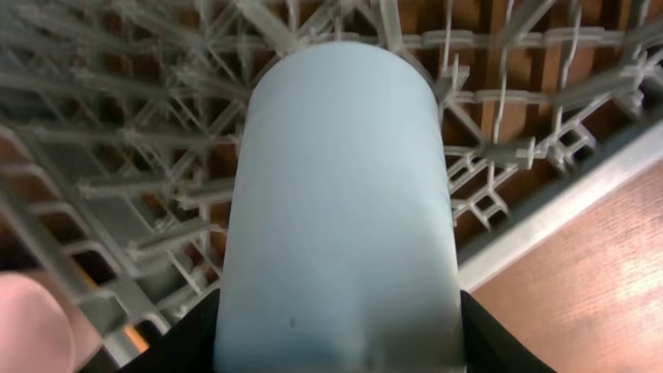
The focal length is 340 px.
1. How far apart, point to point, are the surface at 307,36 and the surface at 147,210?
212 mm
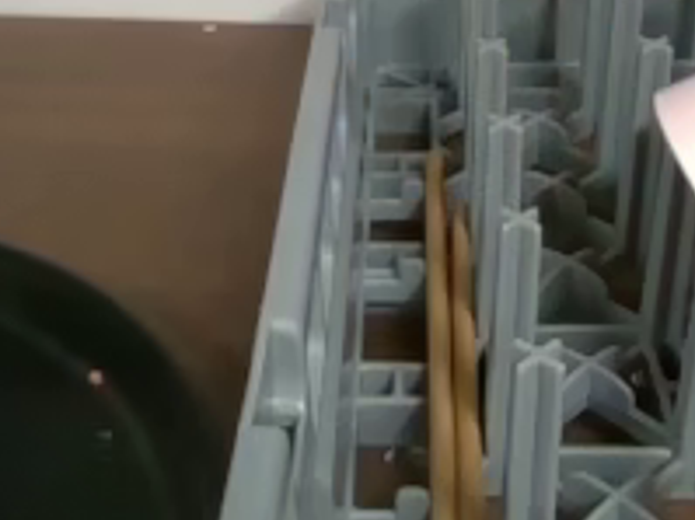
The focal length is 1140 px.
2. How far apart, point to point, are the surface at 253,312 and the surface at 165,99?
189 mm
